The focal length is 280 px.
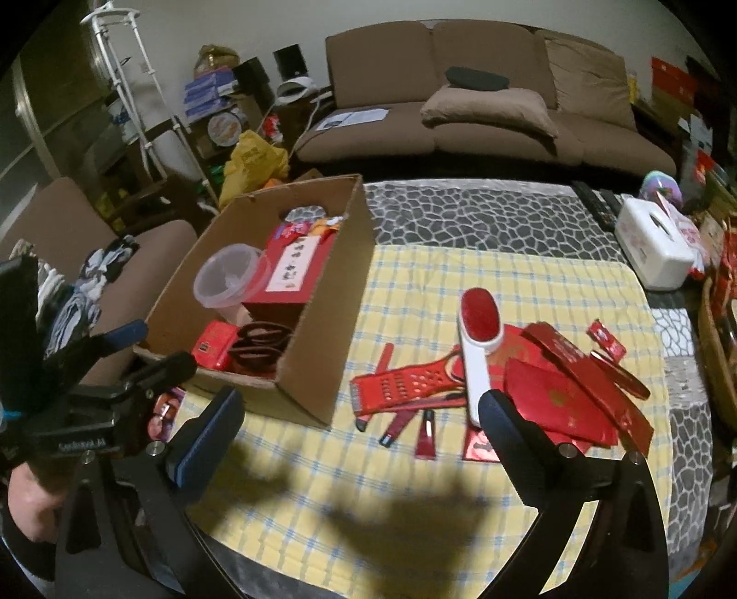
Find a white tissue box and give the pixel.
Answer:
(654, 244)

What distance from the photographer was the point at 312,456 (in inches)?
11.83

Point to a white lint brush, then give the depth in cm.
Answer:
(475,350), 30.6 cm

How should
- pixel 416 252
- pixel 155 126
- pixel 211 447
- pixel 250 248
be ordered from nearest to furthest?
pixel 211 447, pixel 250 248, pixel 416 252, pixel 155 126

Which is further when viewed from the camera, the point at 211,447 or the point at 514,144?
the point at 514,144

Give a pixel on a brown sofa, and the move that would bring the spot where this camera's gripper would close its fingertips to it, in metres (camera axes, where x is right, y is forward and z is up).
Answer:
(484,115), offset (0.446, 0.663, 0.728)

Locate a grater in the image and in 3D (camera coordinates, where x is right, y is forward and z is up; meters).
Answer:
(406,383), at (0.053, 0.327, -0.093)

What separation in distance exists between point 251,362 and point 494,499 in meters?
0.310

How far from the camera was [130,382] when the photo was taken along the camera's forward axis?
0.106m

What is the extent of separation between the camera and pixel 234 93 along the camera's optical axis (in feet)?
4.077

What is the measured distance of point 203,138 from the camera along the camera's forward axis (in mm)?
1371

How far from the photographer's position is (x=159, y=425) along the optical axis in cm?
66.2

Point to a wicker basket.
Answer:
(714, 350)

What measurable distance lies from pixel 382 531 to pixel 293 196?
506mm

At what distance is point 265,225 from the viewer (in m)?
0.517

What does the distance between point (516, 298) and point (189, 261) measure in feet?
1.654

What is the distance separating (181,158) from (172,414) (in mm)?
1446

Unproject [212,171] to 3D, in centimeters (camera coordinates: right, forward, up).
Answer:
(-94.4, 146.5, 84.9)

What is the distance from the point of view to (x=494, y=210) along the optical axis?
512 millimetres

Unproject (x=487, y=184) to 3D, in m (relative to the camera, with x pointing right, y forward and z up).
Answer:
(0.296, 0.576, 0.286)

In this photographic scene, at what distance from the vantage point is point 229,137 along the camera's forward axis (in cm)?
135.1

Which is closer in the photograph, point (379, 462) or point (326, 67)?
point (379, 462)
